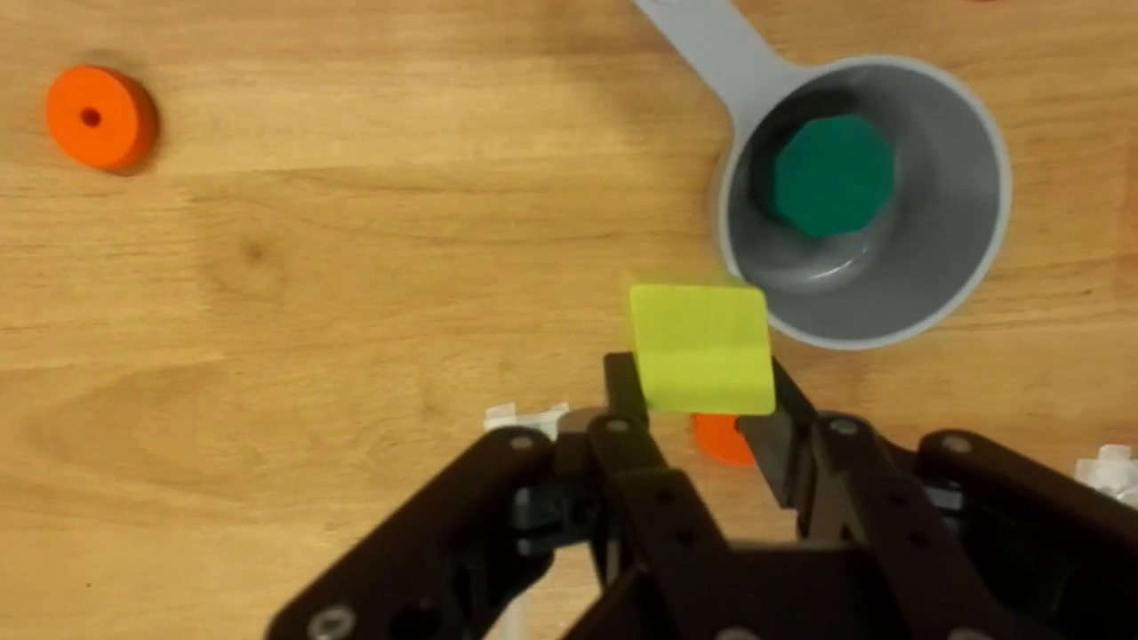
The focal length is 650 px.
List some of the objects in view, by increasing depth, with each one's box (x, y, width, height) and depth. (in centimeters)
- green octagonal block: [771, 115, 123, 122], 21.5 cm
- gray measuring cup: [634, 0, 378, 349], 23.6 cm
- orange round disc: [45, 66, 112, 104], 24.3 cm
- orange round disc: [692, 414, 63, 52], 26.6 cm

